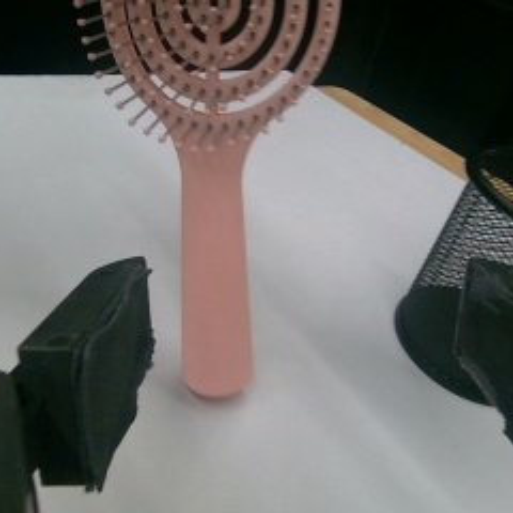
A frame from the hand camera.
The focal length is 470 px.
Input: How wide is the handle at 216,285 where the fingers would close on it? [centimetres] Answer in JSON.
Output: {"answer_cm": 2.3}
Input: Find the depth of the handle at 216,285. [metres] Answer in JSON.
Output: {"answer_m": 0.163}
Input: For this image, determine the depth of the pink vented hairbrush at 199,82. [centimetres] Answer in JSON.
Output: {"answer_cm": 14.6}
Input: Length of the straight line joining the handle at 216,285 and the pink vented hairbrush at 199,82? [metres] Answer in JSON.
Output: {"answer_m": 0.067}
